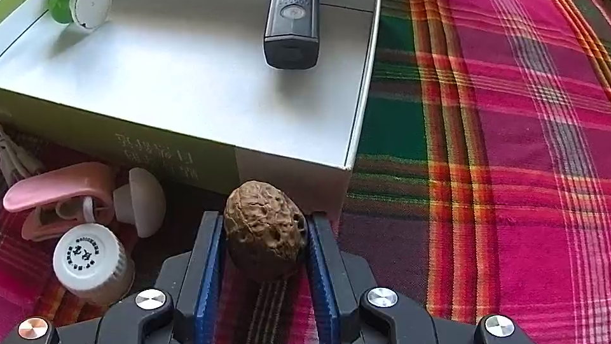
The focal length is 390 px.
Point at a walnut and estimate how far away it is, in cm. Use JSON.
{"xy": [265, 238], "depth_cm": 10.4}
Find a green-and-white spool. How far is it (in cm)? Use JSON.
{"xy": [81, 4], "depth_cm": 21.9}
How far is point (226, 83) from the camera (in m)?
0.20
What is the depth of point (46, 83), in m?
0.21
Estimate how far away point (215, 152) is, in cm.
13.2
